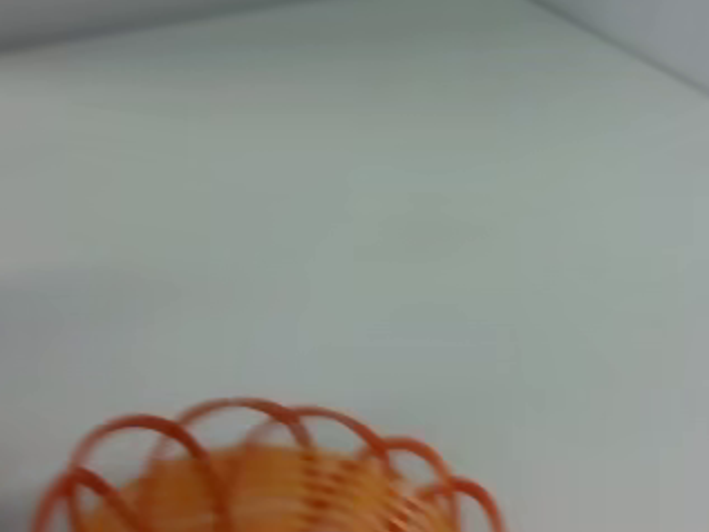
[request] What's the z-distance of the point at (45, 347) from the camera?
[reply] 19.7 inches
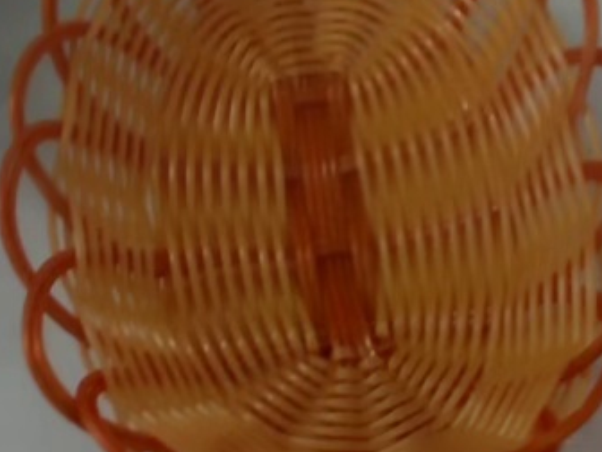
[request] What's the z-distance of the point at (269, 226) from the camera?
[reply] 9.8 inches
